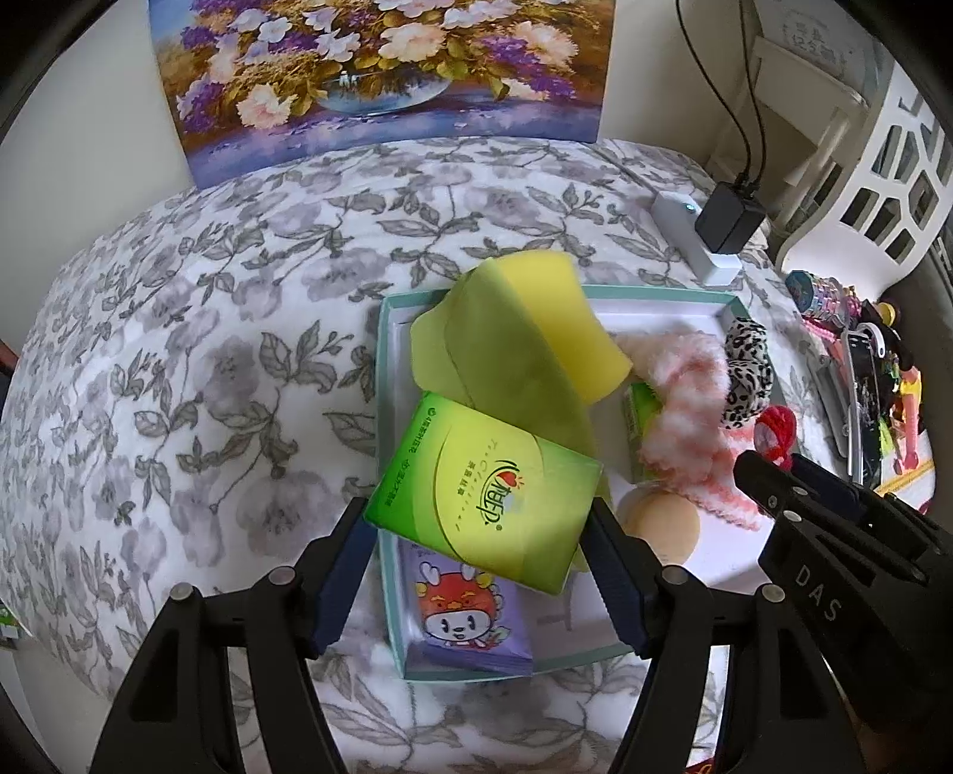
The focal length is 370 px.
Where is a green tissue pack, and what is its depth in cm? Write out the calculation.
Location: (489, 495)
Endpoints: (394, 455), (581, 533)
Apparent size = sqrt((581 - 394)^2 + (533 - 455)^2) = 203 px
Real size ≈ 6.2 cm
Distance from the camera = focal length * real size / apparent size = 370 * 6.2 / 203 = 11.3 cm
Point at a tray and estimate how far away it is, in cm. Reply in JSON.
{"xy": [386, 417], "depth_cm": 20.9}
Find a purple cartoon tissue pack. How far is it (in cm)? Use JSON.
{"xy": [471, 626], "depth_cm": 15.2}
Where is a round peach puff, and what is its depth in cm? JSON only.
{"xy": [659, 527], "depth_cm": 18.7}
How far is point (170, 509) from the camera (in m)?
0.20
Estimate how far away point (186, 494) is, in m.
0.20
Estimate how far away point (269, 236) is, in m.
0.30
